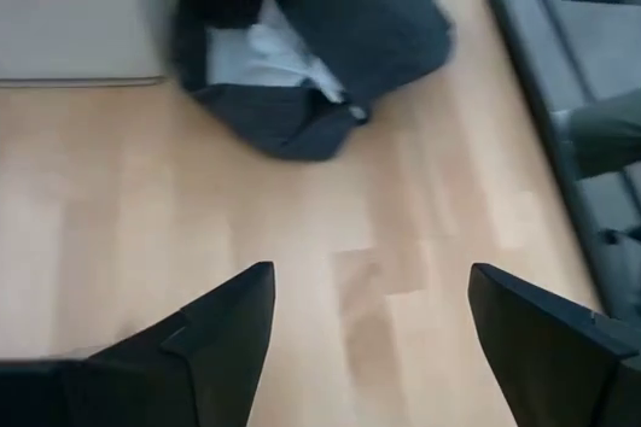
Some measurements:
- Relative to where the hand is now, is the white cloth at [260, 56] left or right?
- left
- How far is the white cloth from where the picture was taken?
- Around 37.3cm.
